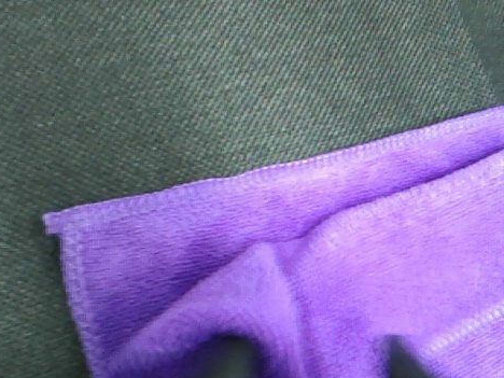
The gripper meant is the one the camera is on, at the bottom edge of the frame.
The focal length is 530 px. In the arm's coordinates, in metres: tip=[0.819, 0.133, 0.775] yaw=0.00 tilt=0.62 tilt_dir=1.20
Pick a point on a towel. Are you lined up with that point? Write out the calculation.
Towel: pixel (490, 237)
Spot straight below the gripper: (272, 366)
Offset right in the image ≈ 0.080 m
Offset up in the image ≈ 0.047 m
Image right, in the arm's axes = (cos(yaw), sin(yaw)) = (cos(0.00), sin(0.00)) = (1.000, 0.000)
Image up, in the arm's axes = (-sin(yaw), cos(yaw)) = (0.000, 1.000)
Move = offset right · image right + offset up · image up = 0.080 · (1.000, 0.000) + 0.047 · (0.000, 1.000) = (0.080, 0.047) m
Goal = tip + move = (0.819, 0.133) + (0.080, 0.047) = (0.899, 0.180) m
Length of the move = √(0.080² + 0.047²) = 0.093 m
Lined up (within 0.02 m)? 0.093 ≥ 0.02, so no
